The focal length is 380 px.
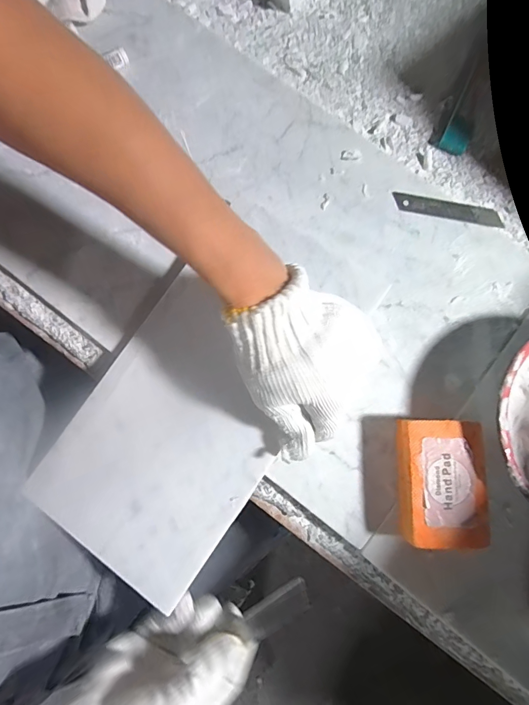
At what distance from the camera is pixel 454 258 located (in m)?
0.352

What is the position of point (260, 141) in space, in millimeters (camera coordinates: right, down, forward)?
(-4, -202, 367)

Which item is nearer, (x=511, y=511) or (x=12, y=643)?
(x=12, y=643)

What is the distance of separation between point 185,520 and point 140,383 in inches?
4.45

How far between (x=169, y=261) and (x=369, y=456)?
242 millimetres

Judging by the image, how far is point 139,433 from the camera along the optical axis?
1.007 ft

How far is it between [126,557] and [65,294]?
0.223 meters

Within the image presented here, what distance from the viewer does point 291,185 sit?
361 mm

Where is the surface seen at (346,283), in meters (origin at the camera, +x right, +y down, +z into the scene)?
(0.067, -0.056, 0.311)

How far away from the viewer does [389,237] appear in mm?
354

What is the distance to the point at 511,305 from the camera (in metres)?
0.347

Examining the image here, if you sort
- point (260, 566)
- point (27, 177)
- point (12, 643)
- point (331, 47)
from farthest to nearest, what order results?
1. point (260, 566)
2. point (331, 47)
3. point (27, 177)
4. point (12, 643)

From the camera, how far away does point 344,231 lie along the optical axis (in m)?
0.353

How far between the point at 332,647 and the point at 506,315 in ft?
3.349

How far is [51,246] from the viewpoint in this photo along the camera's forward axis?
344 mm

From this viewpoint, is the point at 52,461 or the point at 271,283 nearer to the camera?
the point at 271,283

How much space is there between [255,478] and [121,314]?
0.179 m

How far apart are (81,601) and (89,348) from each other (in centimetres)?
21.3

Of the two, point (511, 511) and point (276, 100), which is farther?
point (276, 100)

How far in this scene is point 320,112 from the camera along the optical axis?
0.374 meters

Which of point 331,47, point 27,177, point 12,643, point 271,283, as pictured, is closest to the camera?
point 271,283

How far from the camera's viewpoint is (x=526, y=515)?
318mm

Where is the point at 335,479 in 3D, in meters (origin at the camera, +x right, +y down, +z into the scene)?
(0.059, 0.105, 0.319)
